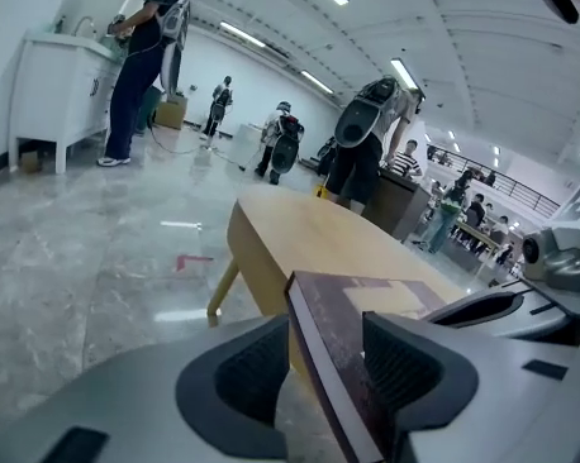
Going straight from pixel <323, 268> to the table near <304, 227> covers 5.0 inches.
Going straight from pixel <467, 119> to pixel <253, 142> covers 169.2 inches.
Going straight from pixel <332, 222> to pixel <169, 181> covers 57.9 inches.
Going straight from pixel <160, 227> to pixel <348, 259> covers 38.2 inches.
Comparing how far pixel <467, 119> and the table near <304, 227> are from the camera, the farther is pixel <467, 119>.
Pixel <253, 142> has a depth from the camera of 115.1 inches.
